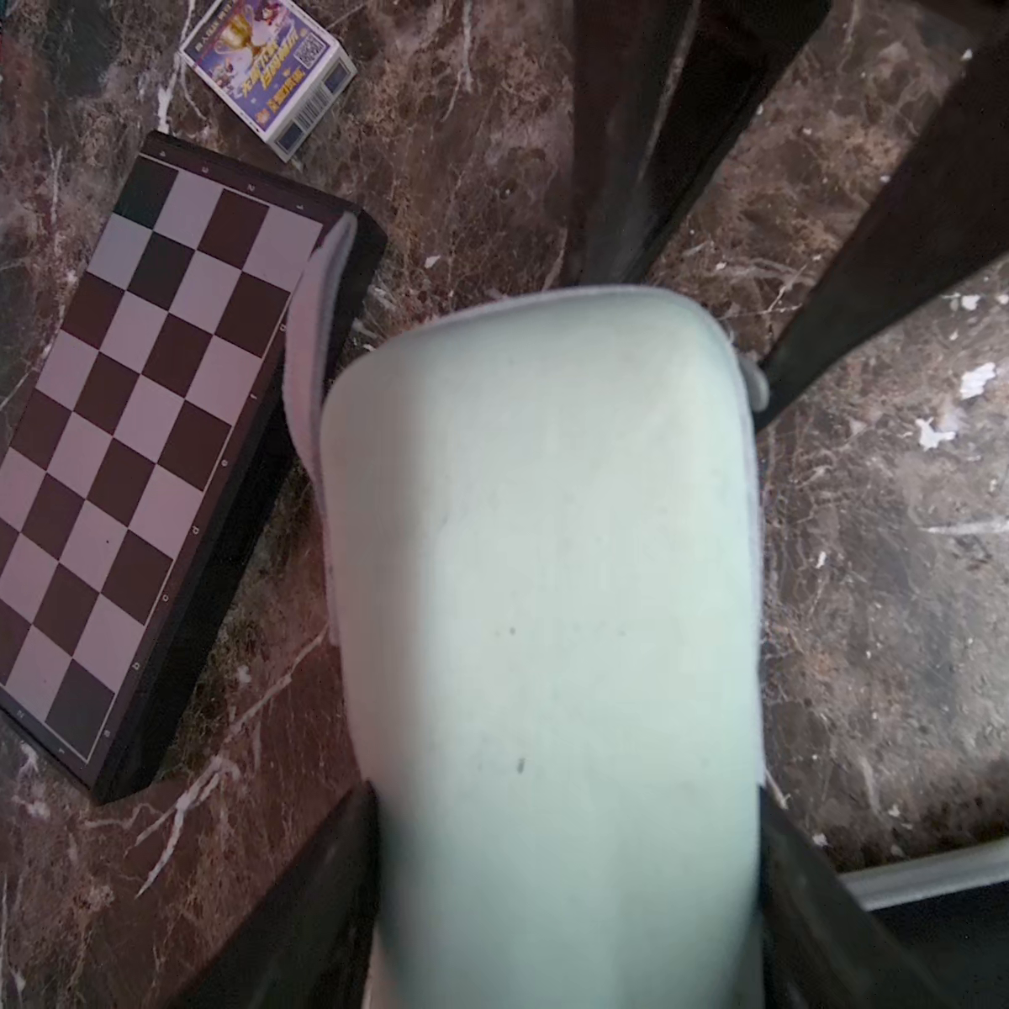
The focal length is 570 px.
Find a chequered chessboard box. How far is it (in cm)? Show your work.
Position in the image: (150, 453)
Edge pixels: (28, 734), (270, 174)
Span in pixels = √((270 − 28)² + (734 − 174)²) = 610 px
True span ≈ 28.0 cm
Depth = focal length × true span / span in pixels = 570 × 28.0 / 610 = 26.2 cm
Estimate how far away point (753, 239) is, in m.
0.240
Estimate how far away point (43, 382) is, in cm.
29.9
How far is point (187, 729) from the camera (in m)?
0.284
